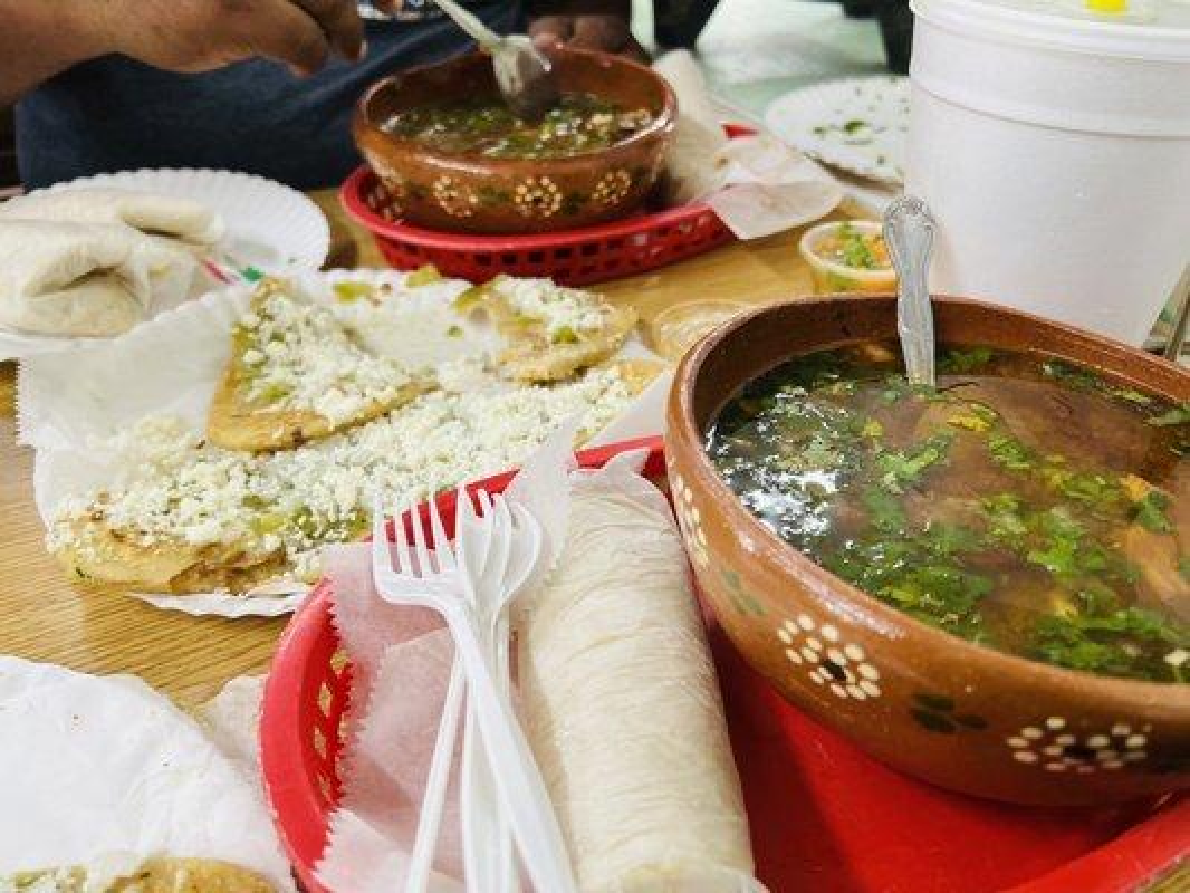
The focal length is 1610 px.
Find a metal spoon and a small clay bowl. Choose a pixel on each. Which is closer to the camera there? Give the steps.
Metal spoon: pixel (912, 284), depth ≈ 62.2 cm
Small clay bowl: pixel (516, 177), depth ≈ 88.6 cm
Depths: 62.2 < 88.6
Answer: metal spoon
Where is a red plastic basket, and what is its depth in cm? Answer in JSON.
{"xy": [545, 246], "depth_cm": 90.7}
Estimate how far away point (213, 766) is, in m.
0.58
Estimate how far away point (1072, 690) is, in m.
0.49
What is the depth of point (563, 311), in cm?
84.8
